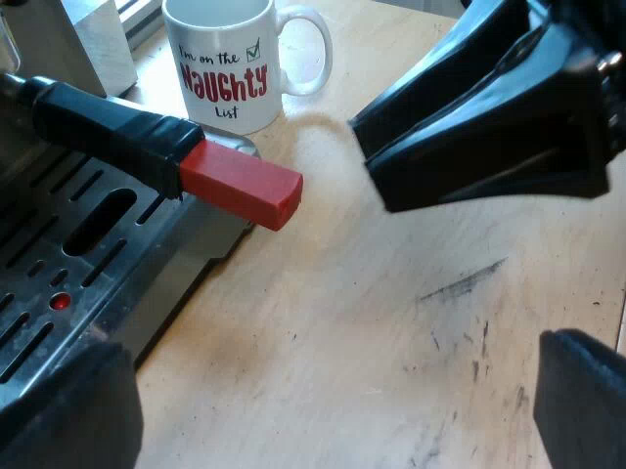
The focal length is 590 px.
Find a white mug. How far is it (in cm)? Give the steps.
Pixel: (225, 63)
Edges: (176, 67), (331, 67)
Size in pixels = 331 − 176 = 155 px
True size ≈ 12.2 cm
Depth = focal length × true size / size in pixels = 590 × 12.2 / 155 = 46.4 cm
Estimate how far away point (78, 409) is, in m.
0.094
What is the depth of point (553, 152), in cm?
19.2
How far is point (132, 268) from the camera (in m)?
0.324
